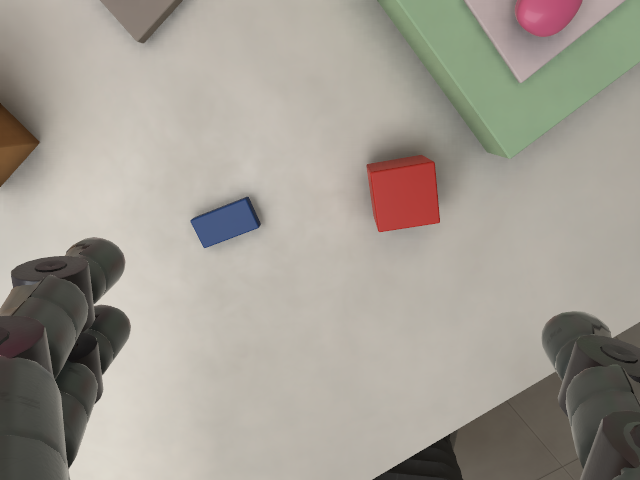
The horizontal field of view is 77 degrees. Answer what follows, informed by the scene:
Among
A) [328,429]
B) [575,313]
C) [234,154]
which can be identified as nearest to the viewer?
[575,313]

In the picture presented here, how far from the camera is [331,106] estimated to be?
16.21 inches

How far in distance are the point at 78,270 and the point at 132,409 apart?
1.767 ft

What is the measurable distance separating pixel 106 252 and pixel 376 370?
1.460 feet

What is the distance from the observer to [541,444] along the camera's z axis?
141.3cm

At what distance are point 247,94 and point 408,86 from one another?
0.540 feet

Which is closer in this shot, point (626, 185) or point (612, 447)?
point (612, 447)

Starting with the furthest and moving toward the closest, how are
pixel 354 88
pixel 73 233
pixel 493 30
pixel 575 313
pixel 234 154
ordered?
pixel 73 233 → pixel 234 154 → pixel 354 88 → pixel 493 30 → pixel 575 313

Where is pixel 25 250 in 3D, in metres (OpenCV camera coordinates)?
(-0.353, 0.013, 0.479)

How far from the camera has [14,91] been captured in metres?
0.42

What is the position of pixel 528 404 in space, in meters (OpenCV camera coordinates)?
(0.713, 0.562, 1.364)

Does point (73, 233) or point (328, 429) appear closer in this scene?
point (73, 233)

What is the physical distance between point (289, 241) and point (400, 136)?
0.550 ft

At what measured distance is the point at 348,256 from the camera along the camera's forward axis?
1.516 ft

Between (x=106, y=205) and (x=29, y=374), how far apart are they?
44.6cm

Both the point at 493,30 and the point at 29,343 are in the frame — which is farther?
the point at 493,30

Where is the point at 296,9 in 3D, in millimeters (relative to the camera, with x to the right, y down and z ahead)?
(-23, -223, 386)

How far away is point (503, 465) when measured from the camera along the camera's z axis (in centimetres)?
145.0

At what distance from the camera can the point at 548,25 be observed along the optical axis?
0.30 meters

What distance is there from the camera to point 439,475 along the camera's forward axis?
0.78 metres

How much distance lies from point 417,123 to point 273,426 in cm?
42.9

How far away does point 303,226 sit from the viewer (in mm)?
453

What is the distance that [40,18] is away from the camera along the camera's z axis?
15.70 inches
